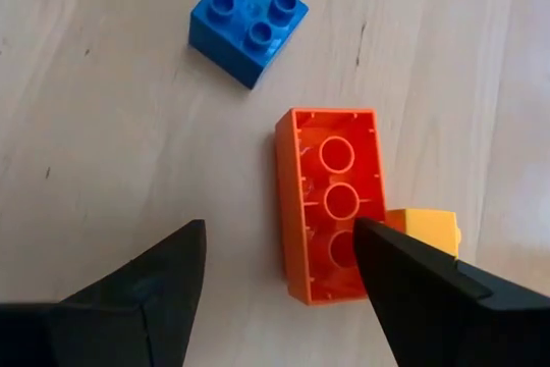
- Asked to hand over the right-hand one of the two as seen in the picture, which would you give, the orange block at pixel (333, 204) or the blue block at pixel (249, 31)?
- The orange block.
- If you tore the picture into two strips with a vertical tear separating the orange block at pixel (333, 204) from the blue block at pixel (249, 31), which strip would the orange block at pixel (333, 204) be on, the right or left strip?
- Right.
